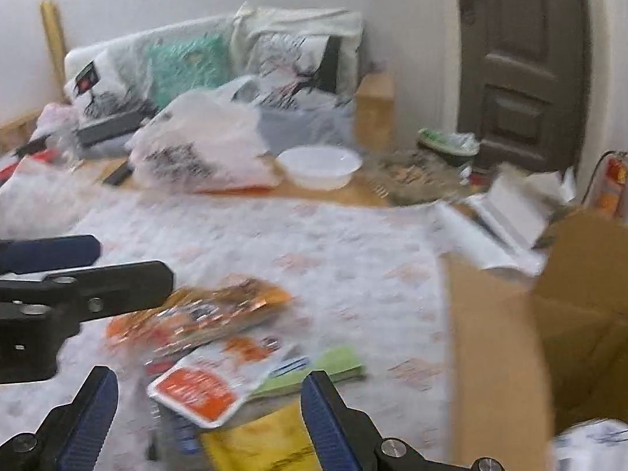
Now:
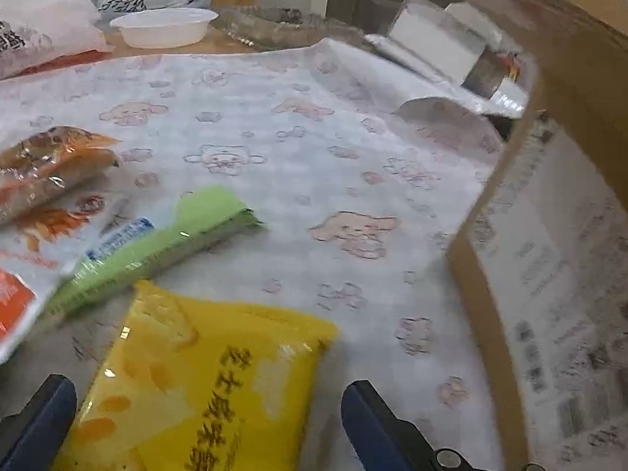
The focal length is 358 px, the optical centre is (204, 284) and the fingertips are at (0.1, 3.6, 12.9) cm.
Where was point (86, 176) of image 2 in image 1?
[267, 317]
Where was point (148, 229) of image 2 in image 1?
[305, 365]
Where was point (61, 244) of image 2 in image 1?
[254, 368]
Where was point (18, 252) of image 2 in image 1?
[228, 368]
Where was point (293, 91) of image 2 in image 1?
[405, 255]
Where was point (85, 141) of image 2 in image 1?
[269, 294]
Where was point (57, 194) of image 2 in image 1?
[248, 326]
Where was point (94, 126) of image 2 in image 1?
[270, 271]
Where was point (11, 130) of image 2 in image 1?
[211, 260]
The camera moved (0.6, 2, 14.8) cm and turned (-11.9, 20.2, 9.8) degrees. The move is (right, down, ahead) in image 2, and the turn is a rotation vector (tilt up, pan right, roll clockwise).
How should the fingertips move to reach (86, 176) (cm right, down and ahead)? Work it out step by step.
Match in image 1: (267, 317)
Lens distortion: too large to triangulate
Depth ≈ 18.2 cm
Right of the camera ≈ -6.5 cm
Down from the camera ≈ -5.9 cm
Offset = (right, down, depth) - fingertips = (-6.5, -5.9, 18.2) - (0.1, 3.6, 12.9) = (-6.6, -9.5, 5.3) cm
Would the fingertips close on that exact spot? no
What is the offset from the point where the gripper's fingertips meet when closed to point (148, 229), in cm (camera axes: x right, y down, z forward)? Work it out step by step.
Match in image 1: (305, 365)
Lens distortion: too large to triangulate
Depth ≈ 15.6 cm
Right of the camera = (x - centre x) × depth / focal length = (148 - 204) × 15.6 / 358 = -2.4 cm
Down from the camera = (y - centre y) × depth / focal length = (229 - 284) × 15.6 / 358 = -2.4 cm
Offset = (right, down, depth) - fingertips = (-2.4, -2.4, 15.6) - (0.1, 3.6, 12.9) = (-2.5, -6.0, 2.7) cm
Would the fingertips close on that exact spot? no
